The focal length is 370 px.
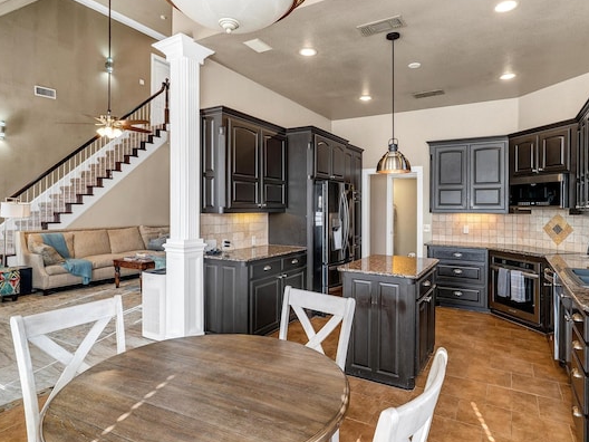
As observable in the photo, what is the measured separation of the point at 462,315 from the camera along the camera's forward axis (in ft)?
15.9

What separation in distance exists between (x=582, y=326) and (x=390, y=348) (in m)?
1.30

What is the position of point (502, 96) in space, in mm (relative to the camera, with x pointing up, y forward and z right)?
(1771, 5197, 2967)

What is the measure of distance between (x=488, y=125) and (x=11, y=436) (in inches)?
245

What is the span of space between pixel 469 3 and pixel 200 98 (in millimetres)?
2676

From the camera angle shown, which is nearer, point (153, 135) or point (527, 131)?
point (527, 131)

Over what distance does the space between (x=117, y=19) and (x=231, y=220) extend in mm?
6912

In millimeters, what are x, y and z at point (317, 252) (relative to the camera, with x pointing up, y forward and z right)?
(-408, 4769, 298)

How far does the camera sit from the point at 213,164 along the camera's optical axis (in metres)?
3.95

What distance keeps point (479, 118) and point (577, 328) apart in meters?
4.10

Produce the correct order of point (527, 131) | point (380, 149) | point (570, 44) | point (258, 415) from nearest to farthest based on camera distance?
point (258, 415) < point (570, 44) < point (527, 131) < point (380, 149)

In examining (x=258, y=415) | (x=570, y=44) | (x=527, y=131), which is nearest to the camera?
(x=258, y=415)

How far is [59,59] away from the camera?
781 centimetres

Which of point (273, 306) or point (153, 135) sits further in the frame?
point (153, 135)

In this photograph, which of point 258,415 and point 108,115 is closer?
point 258,415

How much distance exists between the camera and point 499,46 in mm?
3610

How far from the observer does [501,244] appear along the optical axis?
16.6 feet

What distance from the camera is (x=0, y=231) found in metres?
6.67

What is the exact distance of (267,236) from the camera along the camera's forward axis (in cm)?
509

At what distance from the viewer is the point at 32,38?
7.38 meters

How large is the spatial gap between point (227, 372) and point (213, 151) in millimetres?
2884

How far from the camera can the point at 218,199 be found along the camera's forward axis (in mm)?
3923

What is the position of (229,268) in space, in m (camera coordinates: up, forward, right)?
(-0.48, 3.78, -0.65)
